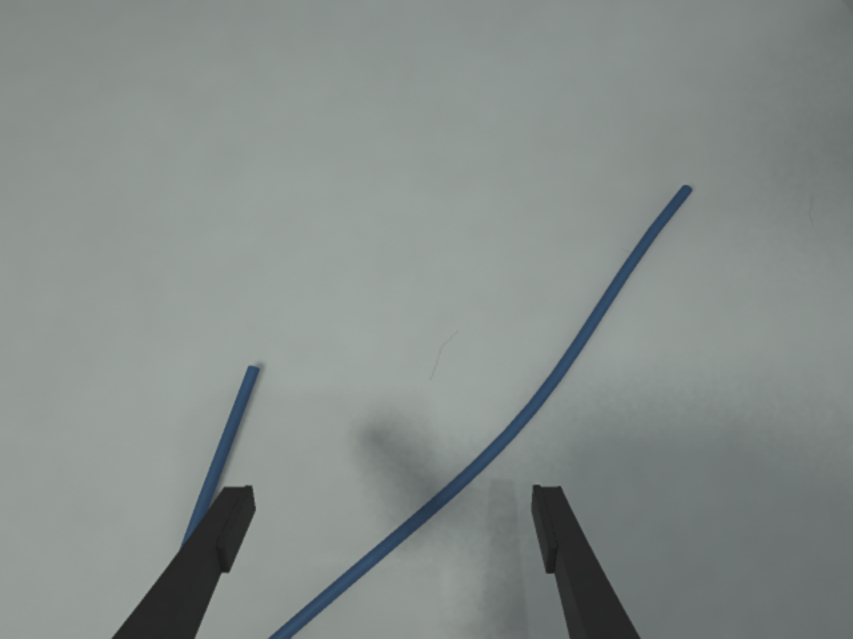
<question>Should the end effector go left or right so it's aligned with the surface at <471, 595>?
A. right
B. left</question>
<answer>A. right</answer>
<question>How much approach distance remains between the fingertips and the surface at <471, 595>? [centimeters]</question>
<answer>1.2 centimeters</answer>
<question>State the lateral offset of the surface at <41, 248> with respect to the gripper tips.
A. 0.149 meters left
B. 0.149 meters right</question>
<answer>A. 0.149 meters left</answer>
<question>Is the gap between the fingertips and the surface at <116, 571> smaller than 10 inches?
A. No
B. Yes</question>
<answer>B. Yes</answer>
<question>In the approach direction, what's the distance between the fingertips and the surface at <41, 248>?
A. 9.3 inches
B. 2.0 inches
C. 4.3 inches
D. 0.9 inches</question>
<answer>C. 4.3 inches</answer>
